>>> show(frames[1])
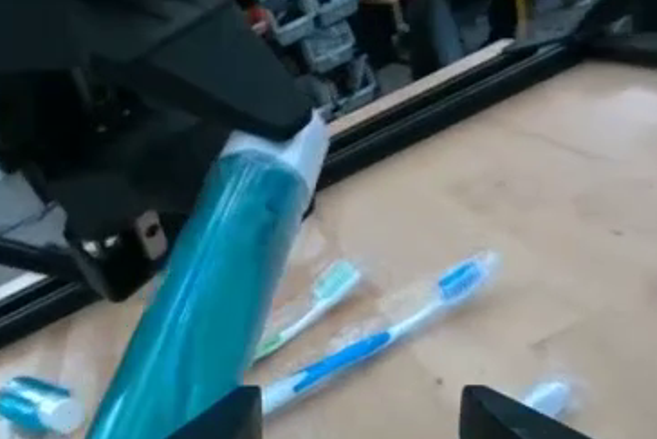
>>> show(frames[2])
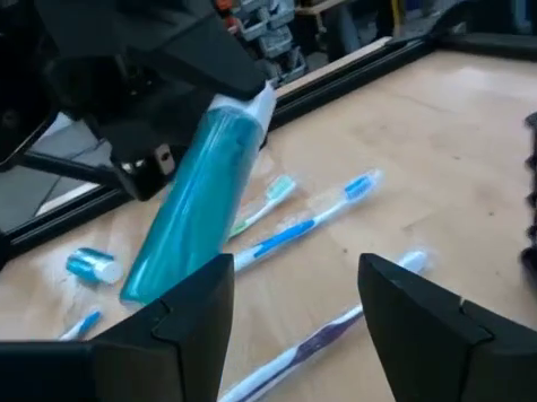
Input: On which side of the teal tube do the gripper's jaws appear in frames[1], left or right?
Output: right
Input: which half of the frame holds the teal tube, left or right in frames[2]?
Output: left
